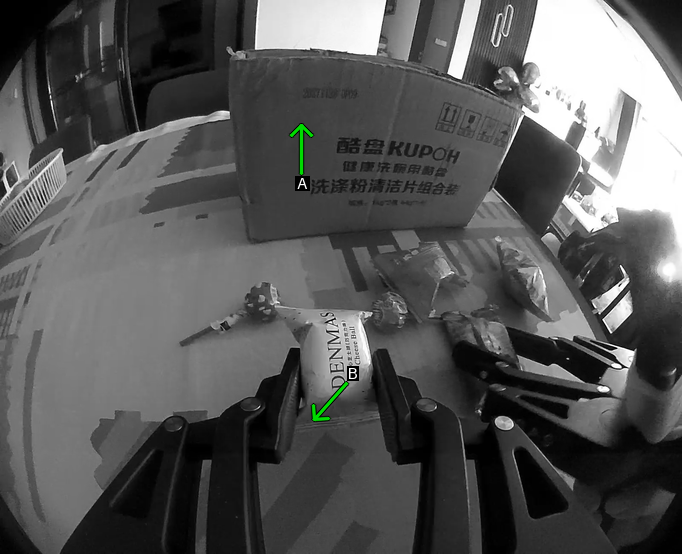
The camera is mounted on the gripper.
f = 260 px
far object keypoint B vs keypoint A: keypoint A
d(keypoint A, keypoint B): 6.2in
